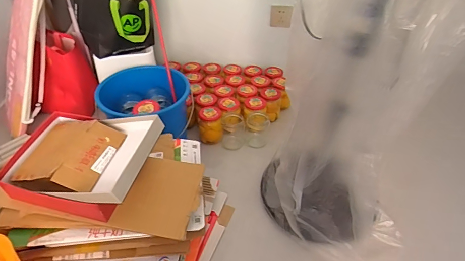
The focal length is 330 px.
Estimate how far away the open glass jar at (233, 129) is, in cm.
122.6
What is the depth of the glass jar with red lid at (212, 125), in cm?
123.7
